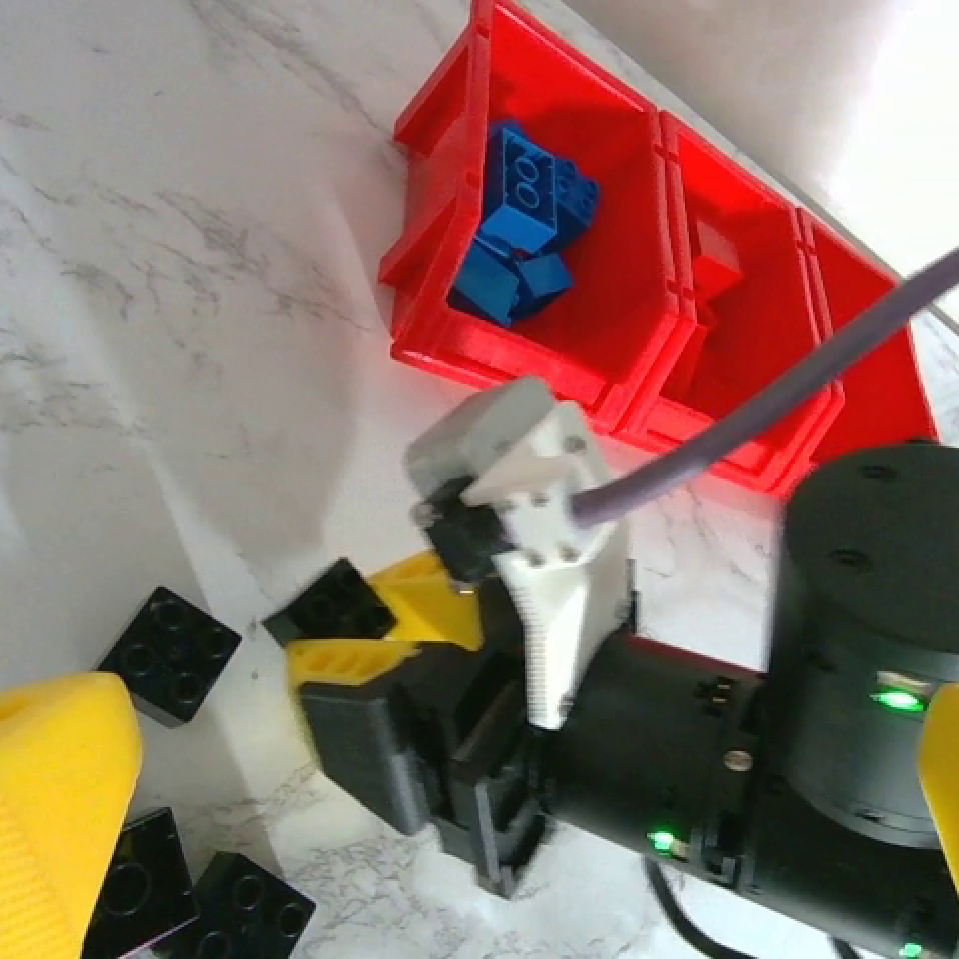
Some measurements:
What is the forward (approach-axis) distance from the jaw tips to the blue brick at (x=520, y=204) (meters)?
Around 0.306 m

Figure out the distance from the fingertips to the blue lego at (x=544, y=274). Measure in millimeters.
Around 318 mm

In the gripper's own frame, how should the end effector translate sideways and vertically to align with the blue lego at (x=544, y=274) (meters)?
Right 0.005 m / down 0.031 m

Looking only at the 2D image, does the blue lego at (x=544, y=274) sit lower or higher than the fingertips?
Higher

